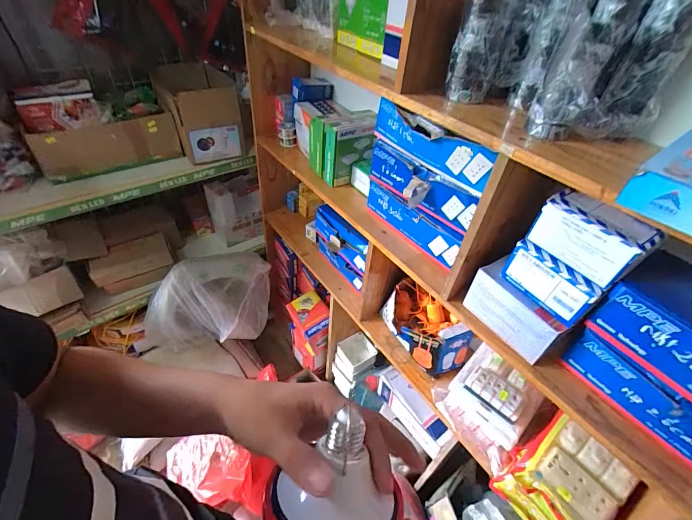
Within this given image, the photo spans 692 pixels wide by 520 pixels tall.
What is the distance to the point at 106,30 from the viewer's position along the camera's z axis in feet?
3.36

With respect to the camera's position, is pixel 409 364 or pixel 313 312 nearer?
pixel 409 364

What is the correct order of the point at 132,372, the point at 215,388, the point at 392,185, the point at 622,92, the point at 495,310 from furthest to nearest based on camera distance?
1. the point at 392,185
2. the point at 495,310
3. the point at 622,92
4. the point at 132,372
5. the point at 215,388

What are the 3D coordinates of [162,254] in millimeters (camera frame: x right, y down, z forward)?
(-647, -21, 1192)

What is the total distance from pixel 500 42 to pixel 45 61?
4.046ft

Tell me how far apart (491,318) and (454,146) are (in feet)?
0.93

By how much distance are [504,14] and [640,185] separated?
0.938 feet

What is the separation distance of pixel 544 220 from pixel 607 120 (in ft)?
0.51

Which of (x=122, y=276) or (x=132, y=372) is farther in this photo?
(x=122, y=276)

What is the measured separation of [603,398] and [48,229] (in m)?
1.47

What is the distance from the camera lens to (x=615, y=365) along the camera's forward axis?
1.492 ft

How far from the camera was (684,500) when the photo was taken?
41.2 cm

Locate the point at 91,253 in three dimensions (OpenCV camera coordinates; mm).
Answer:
(-845, -21, 1120)

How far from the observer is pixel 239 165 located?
1119 millimetres

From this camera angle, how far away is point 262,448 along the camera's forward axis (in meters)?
0.23

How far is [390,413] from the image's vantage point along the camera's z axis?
96.1 centimetres

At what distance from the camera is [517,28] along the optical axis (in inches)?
17.64

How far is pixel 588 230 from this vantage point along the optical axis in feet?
1.40

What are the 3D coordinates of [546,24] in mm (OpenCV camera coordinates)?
(257, -302, 434)

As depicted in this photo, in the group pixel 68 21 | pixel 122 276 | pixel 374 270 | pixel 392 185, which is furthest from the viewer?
pixel 122 276

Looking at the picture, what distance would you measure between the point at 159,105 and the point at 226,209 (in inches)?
16.20

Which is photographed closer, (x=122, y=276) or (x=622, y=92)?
(x=622, y=92)

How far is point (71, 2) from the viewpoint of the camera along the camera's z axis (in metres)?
0.89
